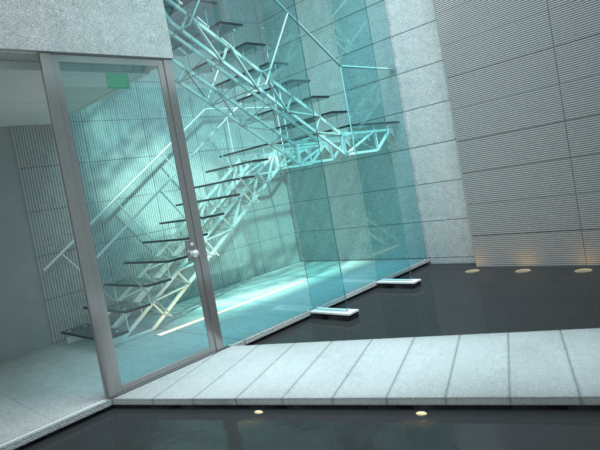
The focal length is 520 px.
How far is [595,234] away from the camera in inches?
170

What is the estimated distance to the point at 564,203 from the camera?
4459 mm

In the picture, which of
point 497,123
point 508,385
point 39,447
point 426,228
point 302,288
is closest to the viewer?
point 508,385

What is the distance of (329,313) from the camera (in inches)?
162

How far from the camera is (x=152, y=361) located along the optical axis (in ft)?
10.7

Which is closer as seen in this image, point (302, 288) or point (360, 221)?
point (302, 288)

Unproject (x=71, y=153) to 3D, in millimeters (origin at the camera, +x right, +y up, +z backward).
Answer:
(-1337, 314, -3034)

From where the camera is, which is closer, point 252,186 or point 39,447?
point 39,447

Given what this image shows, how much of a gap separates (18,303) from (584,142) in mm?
5019

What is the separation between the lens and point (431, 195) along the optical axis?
5535mm

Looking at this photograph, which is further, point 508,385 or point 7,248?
point 7,248

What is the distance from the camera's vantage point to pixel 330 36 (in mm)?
4840

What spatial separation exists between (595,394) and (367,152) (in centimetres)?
307

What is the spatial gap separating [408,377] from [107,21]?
2.74m

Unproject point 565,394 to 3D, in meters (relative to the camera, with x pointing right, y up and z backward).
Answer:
(1.11, -0.78, -2.17)

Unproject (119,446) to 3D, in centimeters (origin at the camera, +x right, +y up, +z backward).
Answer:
(-89, -117, -255)

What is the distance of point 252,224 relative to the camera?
3960mm

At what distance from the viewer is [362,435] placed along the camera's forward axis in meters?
2.24

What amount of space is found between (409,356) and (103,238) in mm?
1921

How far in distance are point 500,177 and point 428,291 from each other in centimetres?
129

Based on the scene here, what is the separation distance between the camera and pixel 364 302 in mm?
4488

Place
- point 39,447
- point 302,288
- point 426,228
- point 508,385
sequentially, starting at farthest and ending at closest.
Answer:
point 426,228
point 302,288
point 39,447
point 508,385

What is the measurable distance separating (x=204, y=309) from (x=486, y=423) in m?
2.03
